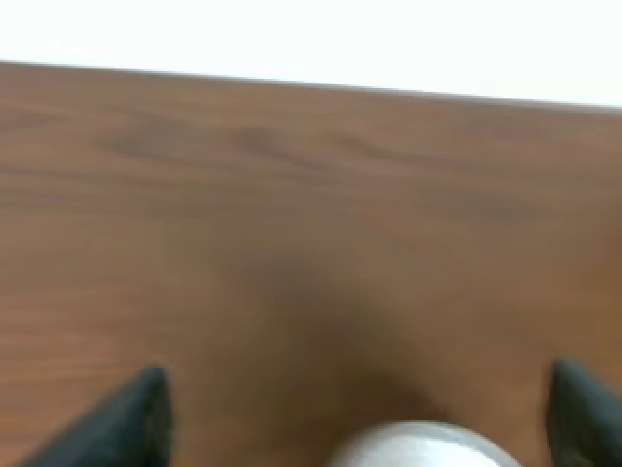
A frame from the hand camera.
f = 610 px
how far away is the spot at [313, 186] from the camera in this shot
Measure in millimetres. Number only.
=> 438
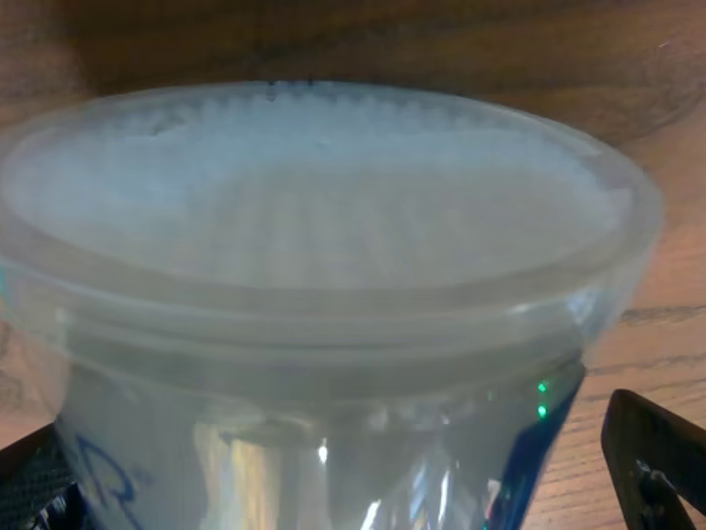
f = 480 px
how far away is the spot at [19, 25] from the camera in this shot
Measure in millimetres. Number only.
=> 90
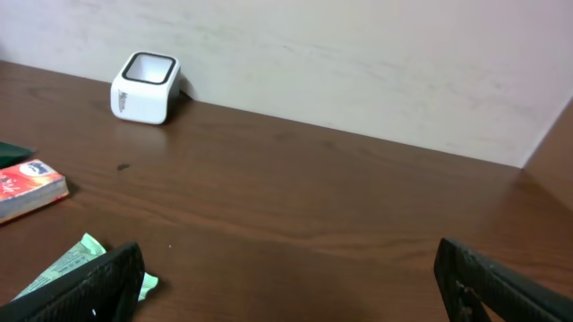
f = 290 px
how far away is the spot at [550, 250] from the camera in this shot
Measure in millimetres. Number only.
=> 413
